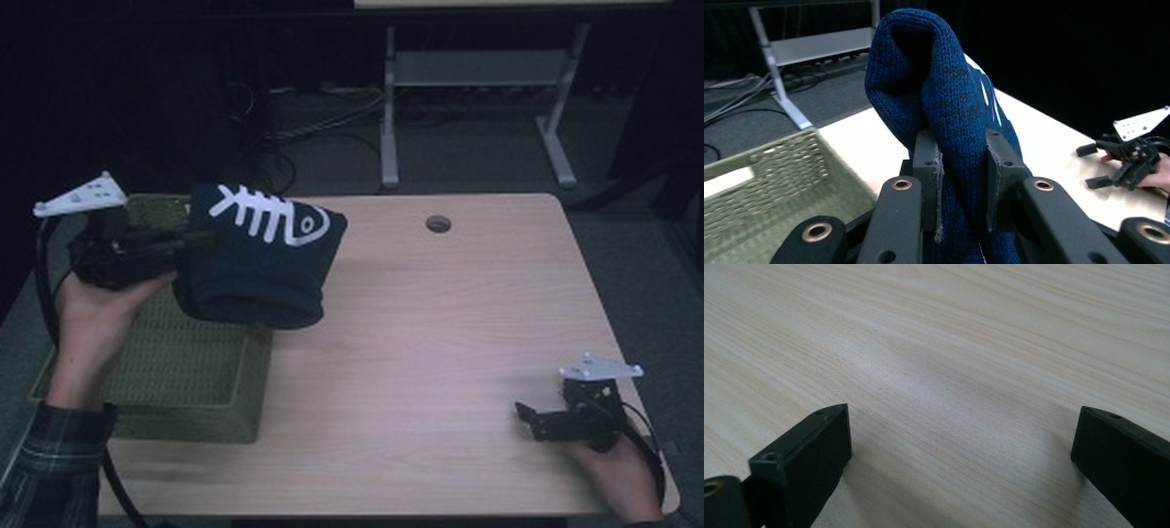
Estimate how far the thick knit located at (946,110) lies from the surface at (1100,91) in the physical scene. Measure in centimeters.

119.2

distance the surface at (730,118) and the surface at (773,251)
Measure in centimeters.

155.8

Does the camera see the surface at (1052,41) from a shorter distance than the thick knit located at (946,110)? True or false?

false

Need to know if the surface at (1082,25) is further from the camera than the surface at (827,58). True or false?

false

